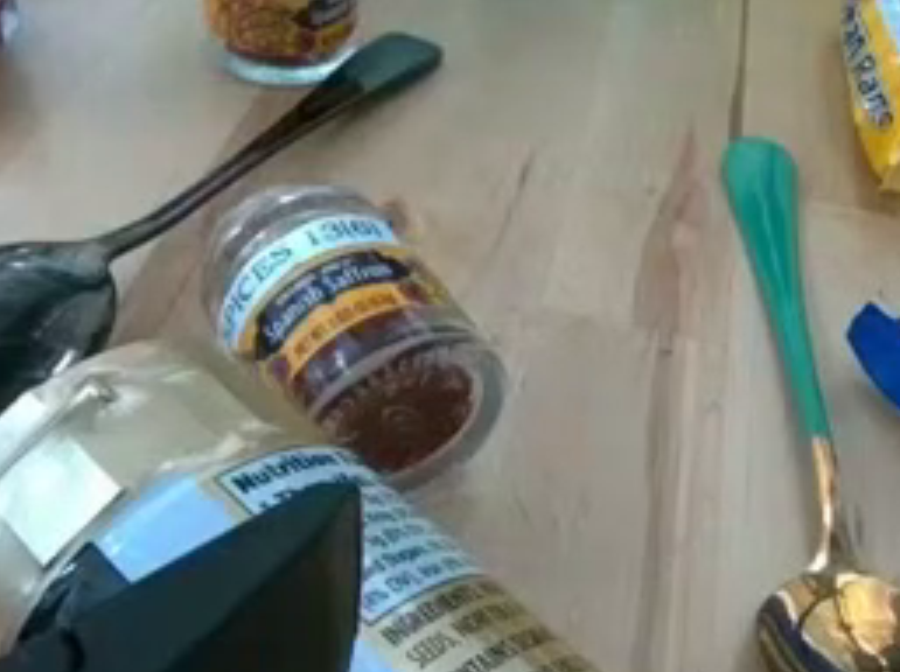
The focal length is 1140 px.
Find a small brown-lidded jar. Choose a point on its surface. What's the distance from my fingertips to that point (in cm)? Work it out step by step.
Where the fingertips would meet: pixel (703, 527), depth ≈ 11.0 cm
Small brown-lidded jar: pixel (344, 323), depth ≈ 19.0 cm
Ahead = object depth - fingertip depth = 19.0 - 11.0 = 8.0 cm
Right of the fingertips ≈ -5.2 cm
Down from the fingertips ≈ -2.0 cm
Distance = √(ahead² + right² + down²) = √(8.0² + (-5.2)² + (-2.0)²) = 9.7 cm
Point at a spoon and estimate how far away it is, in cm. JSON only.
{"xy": [8, 313], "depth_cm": 21.2}
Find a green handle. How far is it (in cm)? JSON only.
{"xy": [754, 166], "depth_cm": 30.8}
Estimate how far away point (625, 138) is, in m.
0.31
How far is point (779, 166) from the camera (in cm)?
31.0
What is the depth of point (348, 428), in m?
0.19
